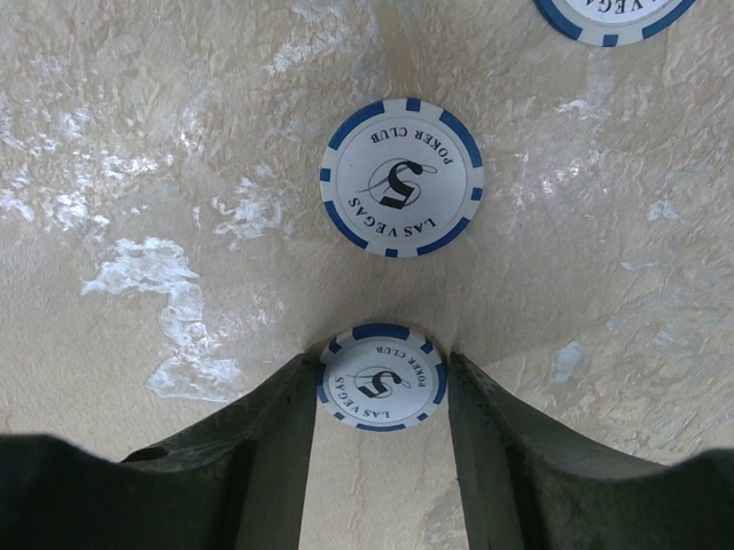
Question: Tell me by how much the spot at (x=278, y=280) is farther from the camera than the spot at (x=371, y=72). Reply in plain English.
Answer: That's about 2.6 cm.

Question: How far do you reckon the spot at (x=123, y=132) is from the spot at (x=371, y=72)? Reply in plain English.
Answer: Around 6.1 cm, point to point.

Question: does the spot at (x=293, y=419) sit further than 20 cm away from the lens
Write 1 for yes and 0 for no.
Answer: 0

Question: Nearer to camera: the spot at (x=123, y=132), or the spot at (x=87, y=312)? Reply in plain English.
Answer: The spot at (x=123, y=132), I think.

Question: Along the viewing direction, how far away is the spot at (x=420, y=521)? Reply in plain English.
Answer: Estimated at 18.4 cm.

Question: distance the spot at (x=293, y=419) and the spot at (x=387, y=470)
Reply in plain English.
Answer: I get 7.8 cm.

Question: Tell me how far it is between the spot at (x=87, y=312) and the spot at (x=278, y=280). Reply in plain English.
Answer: My estimate is 5.7 cm.

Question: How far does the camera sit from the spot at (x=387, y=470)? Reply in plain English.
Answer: Roughly 17.2 cm from the viewpoint.

